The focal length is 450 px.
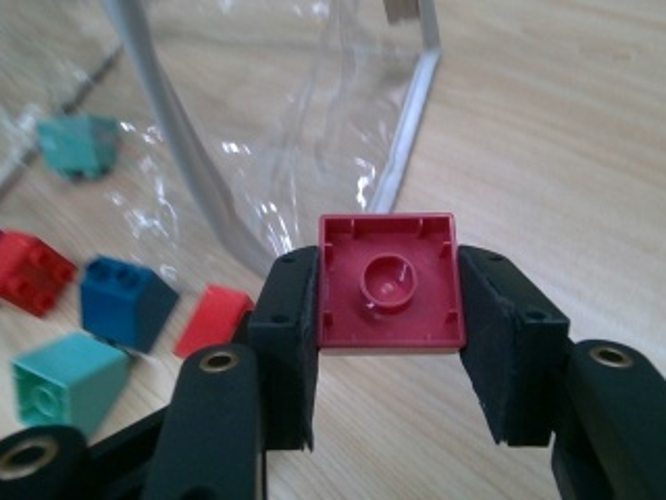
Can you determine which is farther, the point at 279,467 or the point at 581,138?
the point at 581,138

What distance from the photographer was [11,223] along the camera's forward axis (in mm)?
273

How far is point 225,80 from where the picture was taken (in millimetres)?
309

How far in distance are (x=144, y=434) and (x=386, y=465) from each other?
127 millimetres

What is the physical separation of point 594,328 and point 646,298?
27mm

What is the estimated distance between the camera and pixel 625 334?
6.99 inches

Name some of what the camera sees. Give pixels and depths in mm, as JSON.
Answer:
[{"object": "dark red brick", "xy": [390, 284], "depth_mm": 104}]

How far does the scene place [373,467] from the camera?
0.17m

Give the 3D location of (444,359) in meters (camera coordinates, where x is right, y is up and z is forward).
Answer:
(0.046, -0.045, 0.186)

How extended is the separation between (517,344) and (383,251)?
47 millimetres

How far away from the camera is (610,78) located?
0.25 m

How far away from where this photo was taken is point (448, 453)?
167 millimetres

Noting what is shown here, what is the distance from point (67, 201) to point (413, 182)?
0.668 feet

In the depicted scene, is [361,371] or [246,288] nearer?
[361,371]

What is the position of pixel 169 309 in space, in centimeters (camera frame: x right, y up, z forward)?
(-7.8, -2.8, 21.8)

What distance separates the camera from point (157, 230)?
250 mm

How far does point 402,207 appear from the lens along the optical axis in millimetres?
229

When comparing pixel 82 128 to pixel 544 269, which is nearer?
pixel 544 269
